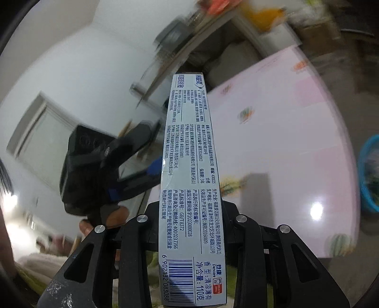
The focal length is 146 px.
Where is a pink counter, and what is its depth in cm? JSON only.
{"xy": [296, 141], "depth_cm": 19.6}
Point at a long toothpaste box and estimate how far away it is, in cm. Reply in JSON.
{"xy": [191, 189], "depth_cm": 8.2}
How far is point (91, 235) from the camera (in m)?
0.062
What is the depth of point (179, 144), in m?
0.097
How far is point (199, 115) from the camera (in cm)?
11.1
